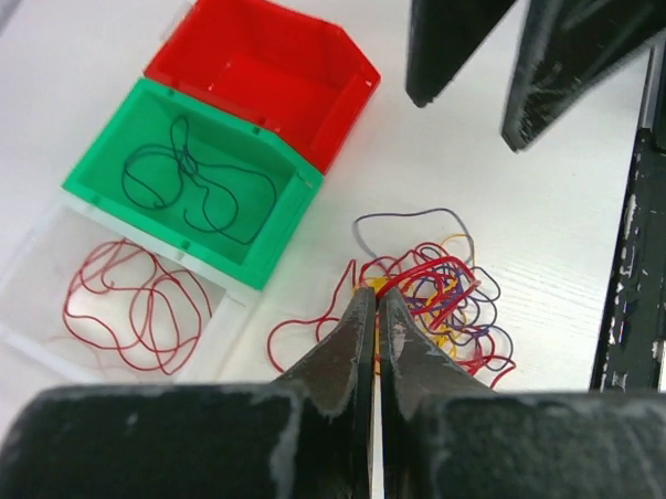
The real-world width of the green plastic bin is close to 4.7 in.
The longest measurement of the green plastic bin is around 7.3 in.
